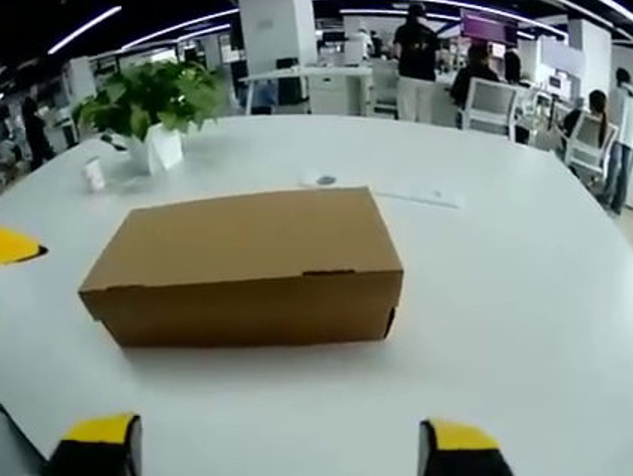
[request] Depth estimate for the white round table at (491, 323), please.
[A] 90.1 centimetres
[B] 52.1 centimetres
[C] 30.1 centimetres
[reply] [C] 30.1 centimetres
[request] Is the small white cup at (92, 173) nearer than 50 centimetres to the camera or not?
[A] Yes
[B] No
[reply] [B] No
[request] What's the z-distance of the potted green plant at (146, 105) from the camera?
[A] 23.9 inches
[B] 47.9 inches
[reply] [A] 23.9 inches
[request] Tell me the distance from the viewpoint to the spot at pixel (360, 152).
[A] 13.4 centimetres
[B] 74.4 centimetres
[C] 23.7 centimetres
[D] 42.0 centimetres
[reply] [B] 74.4 centimetres
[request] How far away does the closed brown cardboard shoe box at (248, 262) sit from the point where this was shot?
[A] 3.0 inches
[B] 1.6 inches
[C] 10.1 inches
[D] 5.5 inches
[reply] [C] 10.1 inches
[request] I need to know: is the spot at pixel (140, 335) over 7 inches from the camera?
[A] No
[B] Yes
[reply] [B] Yes
